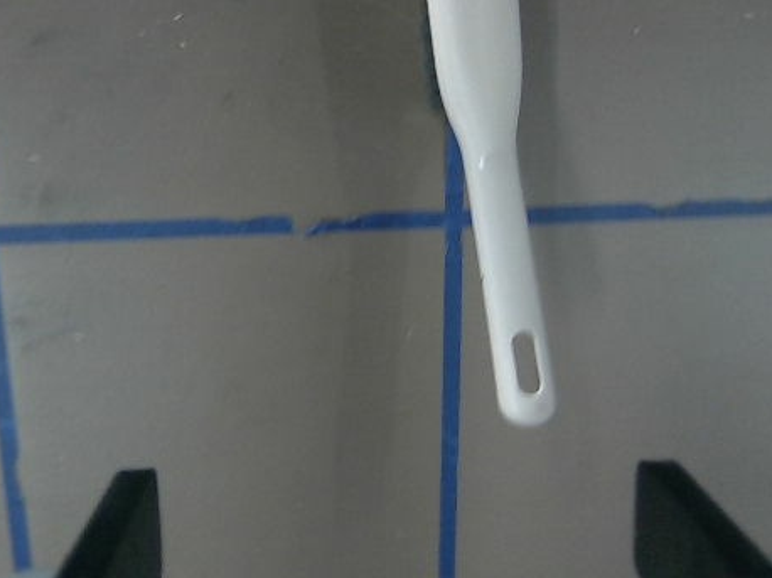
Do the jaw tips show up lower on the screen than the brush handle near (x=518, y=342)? Yes.
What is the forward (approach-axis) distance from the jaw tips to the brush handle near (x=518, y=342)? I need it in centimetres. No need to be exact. 19 cm.
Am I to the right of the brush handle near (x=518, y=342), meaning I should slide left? No.
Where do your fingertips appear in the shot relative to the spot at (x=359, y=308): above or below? Below.
